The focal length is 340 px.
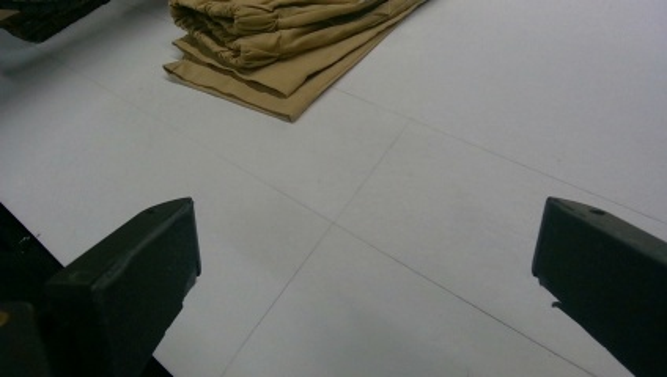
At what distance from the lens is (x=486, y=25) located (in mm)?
282

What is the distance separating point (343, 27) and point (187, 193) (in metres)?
0.175

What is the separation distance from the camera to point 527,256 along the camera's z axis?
17.9 cm

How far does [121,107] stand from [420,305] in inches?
10.44

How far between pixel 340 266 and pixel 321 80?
0.142m

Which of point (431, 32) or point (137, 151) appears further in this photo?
point (431, 32)

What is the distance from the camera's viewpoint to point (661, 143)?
0.208 m

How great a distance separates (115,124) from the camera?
0.858ft

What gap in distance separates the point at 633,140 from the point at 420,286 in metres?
0.167

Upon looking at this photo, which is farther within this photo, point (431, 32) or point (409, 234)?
point (431, 32)

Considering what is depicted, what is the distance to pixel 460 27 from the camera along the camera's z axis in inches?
11.20

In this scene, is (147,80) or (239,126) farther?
(147,80)

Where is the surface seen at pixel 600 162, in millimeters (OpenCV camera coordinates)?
(161, -15, 205)

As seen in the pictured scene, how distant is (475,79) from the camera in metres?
0.251

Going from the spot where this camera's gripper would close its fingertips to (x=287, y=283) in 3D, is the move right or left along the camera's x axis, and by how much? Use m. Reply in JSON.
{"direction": "left", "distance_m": 0.033}

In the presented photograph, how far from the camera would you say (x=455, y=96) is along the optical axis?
24.3cm

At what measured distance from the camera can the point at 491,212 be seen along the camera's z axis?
0.194 m

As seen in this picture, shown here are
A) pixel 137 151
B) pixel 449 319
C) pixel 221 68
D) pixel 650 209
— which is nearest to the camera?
pixel 449 319

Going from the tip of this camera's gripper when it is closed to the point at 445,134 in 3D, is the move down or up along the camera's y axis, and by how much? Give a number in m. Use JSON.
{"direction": "up", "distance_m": 0.042}

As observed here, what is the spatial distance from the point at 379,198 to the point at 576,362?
12.1cm

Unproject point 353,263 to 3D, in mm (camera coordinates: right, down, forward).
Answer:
(11, 41, 186)

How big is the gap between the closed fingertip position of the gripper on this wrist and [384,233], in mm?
86

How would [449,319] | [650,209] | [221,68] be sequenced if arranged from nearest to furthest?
[449,319]
[650,209]
[221,68]

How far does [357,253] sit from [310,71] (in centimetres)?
14.4

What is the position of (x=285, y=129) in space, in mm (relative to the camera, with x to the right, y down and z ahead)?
(-33, -41, 241)

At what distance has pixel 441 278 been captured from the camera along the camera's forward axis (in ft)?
0.580

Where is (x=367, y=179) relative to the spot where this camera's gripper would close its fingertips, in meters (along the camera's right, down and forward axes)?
(0.013, -0.012, 0.101)
